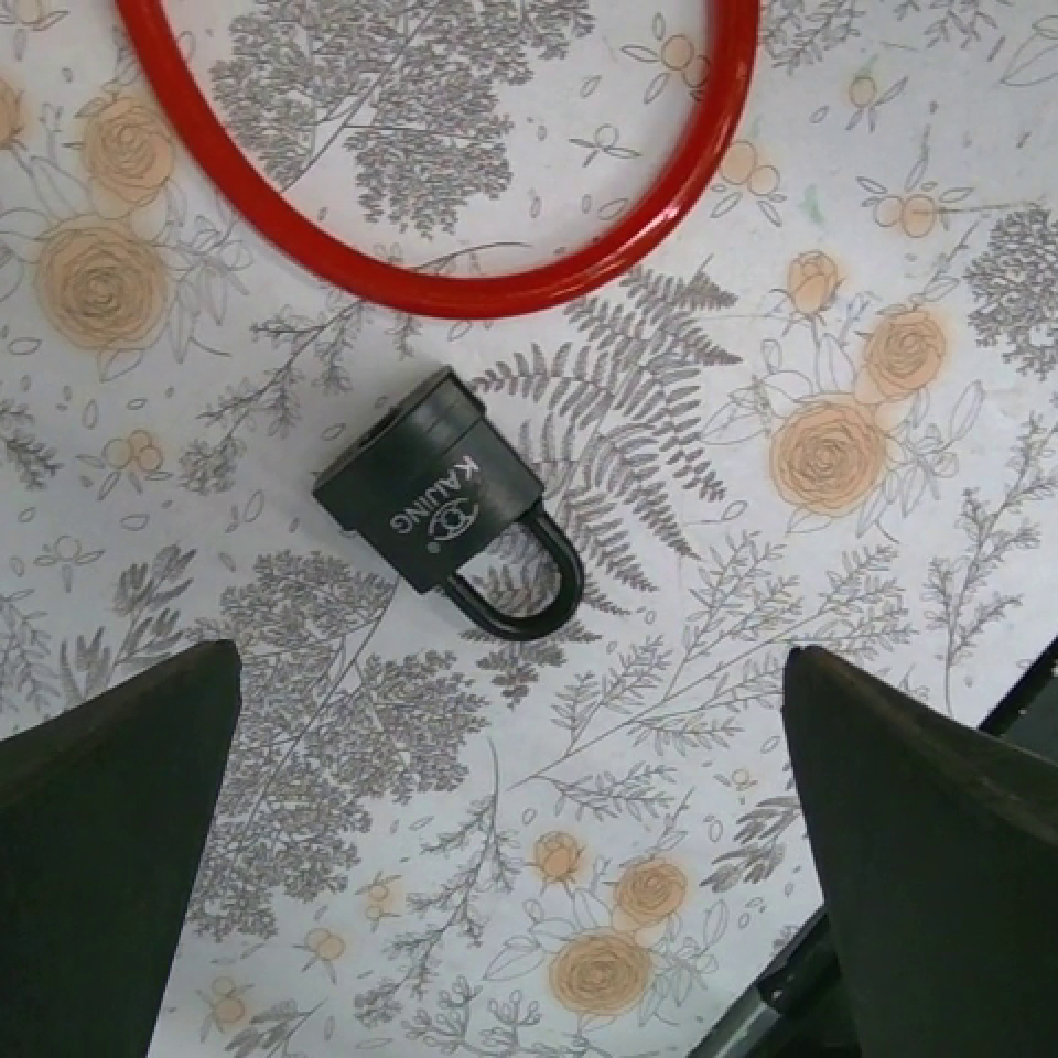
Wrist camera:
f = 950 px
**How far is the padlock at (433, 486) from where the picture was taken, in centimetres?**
Roughly 28.3cm from the viewpoint.

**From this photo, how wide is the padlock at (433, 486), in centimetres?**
Best guess: 5.1cm.

